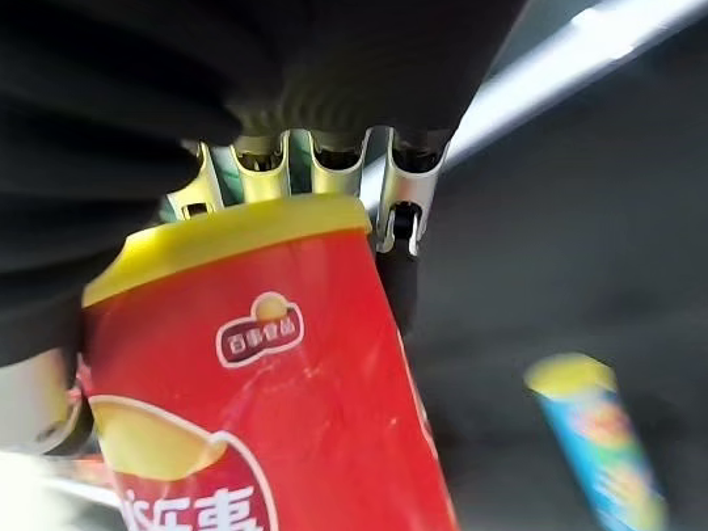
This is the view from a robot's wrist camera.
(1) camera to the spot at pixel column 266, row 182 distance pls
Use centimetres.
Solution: 13 cm.
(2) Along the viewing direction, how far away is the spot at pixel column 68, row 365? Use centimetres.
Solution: 7 cm.
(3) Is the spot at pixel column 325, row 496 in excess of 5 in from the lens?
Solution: No.
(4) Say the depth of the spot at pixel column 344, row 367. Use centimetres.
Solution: 10 cm.
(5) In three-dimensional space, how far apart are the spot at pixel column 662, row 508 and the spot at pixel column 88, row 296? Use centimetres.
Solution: 55 cm.
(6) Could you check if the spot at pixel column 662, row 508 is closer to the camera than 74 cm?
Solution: Yes.
